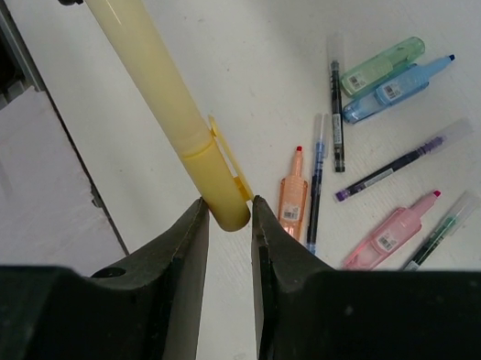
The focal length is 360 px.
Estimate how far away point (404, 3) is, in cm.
35.9
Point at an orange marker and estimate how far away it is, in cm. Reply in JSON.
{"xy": [293, 186], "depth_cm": 35.6}
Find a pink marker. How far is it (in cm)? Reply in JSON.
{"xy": [403, 224], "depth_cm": 33.2}
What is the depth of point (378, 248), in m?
0.336
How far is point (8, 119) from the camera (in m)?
0.445
